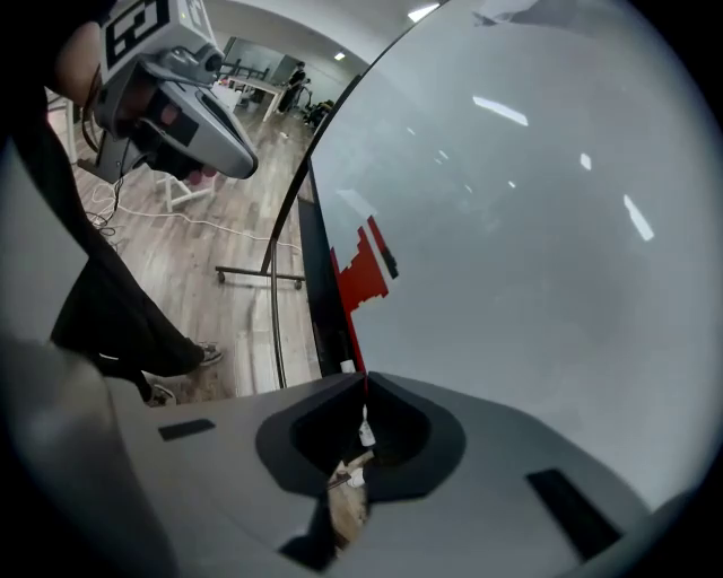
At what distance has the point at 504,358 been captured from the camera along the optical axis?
92 millimetres

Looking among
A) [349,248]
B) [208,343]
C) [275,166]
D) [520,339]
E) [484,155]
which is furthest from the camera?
[275,166]

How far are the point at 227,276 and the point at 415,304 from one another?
1.201m

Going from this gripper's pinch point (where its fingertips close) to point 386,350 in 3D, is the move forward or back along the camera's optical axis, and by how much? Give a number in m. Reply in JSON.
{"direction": "forward", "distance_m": 0.068}

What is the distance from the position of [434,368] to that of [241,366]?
3.291 ft

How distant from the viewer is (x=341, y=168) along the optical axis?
0.301 meters

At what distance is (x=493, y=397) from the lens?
0.092 m

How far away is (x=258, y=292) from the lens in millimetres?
1009

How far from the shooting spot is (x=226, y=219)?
3.576ft

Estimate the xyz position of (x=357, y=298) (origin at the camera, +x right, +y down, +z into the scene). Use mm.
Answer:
(-9, 13, 221)

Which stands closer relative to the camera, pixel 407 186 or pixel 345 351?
pixel 407 186

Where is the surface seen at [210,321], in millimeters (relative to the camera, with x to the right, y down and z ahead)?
(-847, 179, 745)

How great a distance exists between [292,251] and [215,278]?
0.652 m

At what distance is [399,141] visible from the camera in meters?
0.186

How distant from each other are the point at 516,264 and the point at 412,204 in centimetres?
11.5

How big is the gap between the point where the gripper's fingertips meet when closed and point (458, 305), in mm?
91

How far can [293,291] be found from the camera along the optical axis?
1.173 metres

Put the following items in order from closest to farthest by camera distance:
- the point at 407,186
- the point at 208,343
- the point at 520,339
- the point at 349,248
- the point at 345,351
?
1. the point at 520,339
2. the point at 407,186
3. the point at 345,351
4. the point at 349,248
5. the point at 208,343

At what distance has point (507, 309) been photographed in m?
0.095

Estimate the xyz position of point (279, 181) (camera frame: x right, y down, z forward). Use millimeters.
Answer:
(-1056, -1338, 1791)

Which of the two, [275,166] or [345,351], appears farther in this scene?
[275,166]

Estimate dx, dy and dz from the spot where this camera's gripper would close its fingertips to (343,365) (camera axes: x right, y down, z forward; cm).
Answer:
(-1.8, 4.0, 9.0)

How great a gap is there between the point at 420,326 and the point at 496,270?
0.255 feet

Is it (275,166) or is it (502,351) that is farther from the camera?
(275,166)

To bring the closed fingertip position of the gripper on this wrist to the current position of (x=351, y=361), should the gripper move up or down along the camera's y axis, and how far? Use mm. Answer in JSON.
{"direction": "down", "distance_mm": 37}

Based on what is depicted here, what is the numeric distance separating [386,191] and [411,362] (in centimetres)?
19.8

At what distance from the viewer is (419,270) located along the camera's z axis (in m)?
0.155
